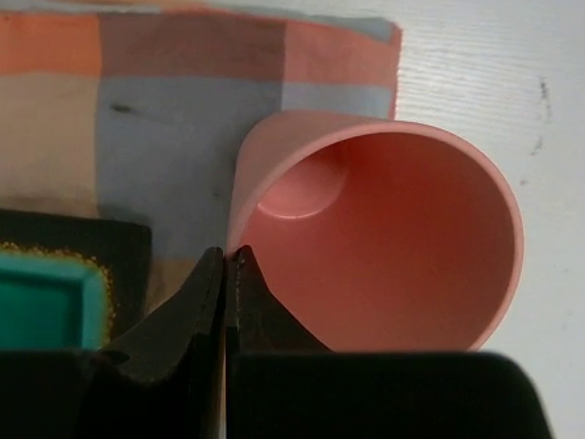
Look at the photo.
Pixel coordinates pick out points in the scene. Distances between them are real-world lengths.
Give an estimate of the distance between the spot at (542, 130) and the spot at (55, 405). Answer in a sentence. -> The distance separating the spot at (542, 130) and the spot at (55, 405) is roughly 333 millimetres.
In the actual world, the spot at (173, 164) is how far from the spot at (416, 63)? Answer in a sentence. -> Between the spot at (173, 164) and the spot at (416, 63), the distance is 151 millimetres.
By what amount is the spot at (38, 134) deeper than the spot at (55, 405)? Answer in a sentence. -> The spot at (38, 134) sits deeper in the scene than the spot at (55, 405), by 243 millimetres.
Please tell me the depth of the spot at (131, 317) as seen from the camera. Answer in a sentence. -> Relative to the camera, the spot at (131, 317) sits at a depth of 295 millimetres.
